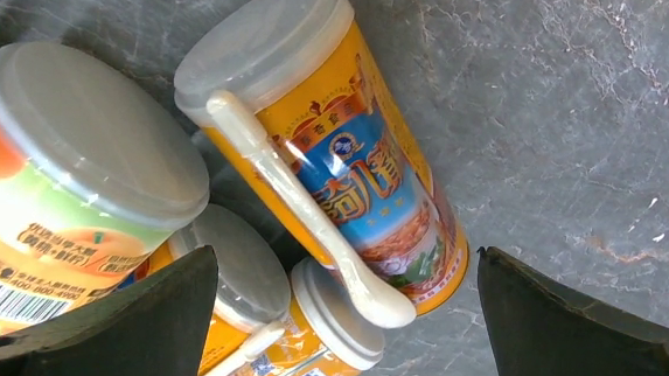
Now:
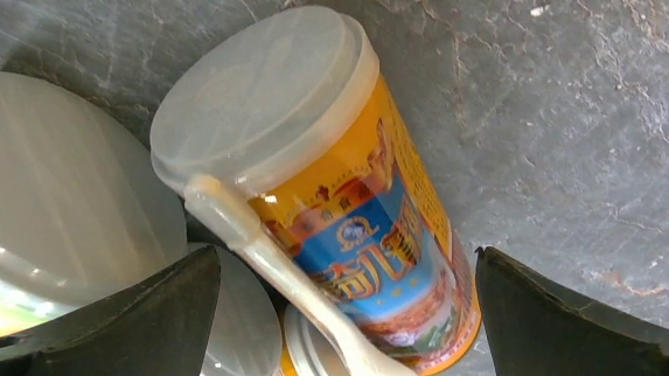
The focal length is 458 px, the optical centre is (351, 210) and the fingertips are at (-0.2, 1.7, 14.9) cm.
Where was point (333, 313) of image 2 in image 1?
[333, 233]
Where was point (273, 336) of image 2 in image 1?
[282, 285]
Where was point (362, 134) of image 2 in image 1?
[343, 62]
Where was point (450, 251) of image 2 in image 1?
[431, 190]
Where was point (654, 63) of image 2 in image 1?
[595, 27]
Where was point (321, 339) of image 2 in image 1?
[325, 277]
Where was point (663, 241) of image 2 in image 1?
[636, 202]
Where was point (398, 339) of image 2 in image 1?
[392, 265]
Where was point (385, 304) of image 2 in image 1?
[377, 224]
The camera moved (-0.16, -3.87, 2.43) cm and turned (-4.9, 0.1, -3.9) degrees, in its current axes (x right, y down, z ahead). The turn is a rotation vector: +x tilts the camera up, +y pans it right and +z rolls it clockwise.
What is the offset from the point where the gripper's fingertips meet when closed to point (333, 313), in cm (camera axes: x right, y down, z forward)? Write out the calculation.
Match in image 1: (333, 233)
Lens distortion: small
With the camera's turn undone = (333, 233) rotated by (4.9, -0.1, 3.9) degrees = (332, 193)
Parallax in y = 193 − 313 = -120 px
Pixels from centre = 193 − 210 = -17 px
Depth = (focal length × move down − pixels from centre × move ahead) / parallax = (458 × (-3.87) − (-17) × 2.43) / (-120) = (-1772.46 − (-41.31)) / (-120) = -1731.15 / (-120) = 14.4 cm
Right of the camera = (x − centre x) × depth / focal length = (333 − 351) × 14.4 / 458 = -0.6 cm
Down from the camera = (y − centre y) × depth / focal length = (313 − 210) × 14.4 / 458 = 3.2 cm
Offset = (right, down, depth) − fingertips = (-0.6, 3.2, 14.4) − (-0.2, 1.7, 14.9) = (-0.4, 1.5, -0.5) cm
Is that point where the fingertips would close? yes
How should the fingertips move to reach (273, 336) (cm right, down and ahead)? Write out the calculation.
Match in image 1: (282, 285)
Lens distortion: small
With the camera's turn undone = (282, 285) rotated by (4.9, -0.1, 3.9) degrees = (278, 240)
Parallax in y = 240 − 336 = -96 px
Pixels from centre = 240 − 210 = 30 px
Depth = (focal length × move down − pixels from centre × move ahead) / parallax = (458 × (-3.87) − 30 × 2.43) / (-96) = (-1772.46 − 72.9) / (-96) = -1845.36 / (-96) = 19.2 cm
Right of the camera = (x − centre x) × depth / focal length = (273 − 351) × 19.2 / 458 = -3.3 cm
Down from the camera = (y − centre y) × depth / focal length = (336 − 210) × 19.2 / 458 = 5.3 cm
Offset = (right, down, depth) − fingertips = (-3.3, 5.3, 19.2) − (-0.2, 1.7, 14.9) = (-3.1, 3.6, 4.3) cm
Is that point where the fingertips would close? no
